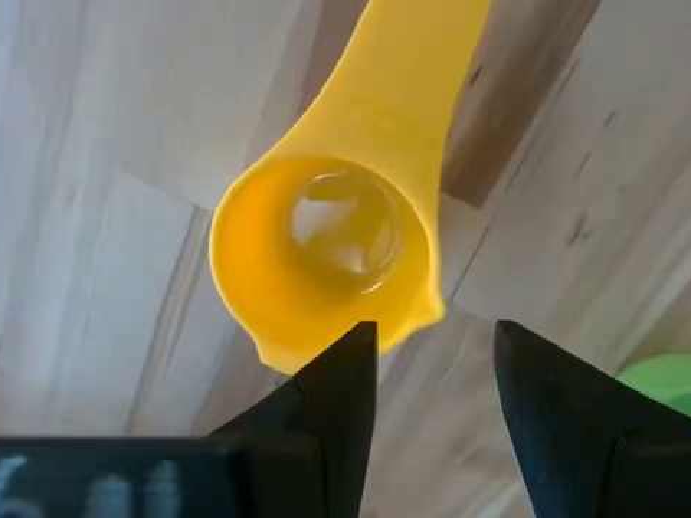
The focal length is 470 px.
If this picture were rotated 180 degrees, would the yellow cup at (327, 253) end up to the left or right of the green cup at (688, 382)? Right.
Suppose the green cup at (688, 382) leans over sideways onto the yellow cup at (327, 253). Which side of the green cup at (688, 382) should be propped, left or right, camera's view? Left.
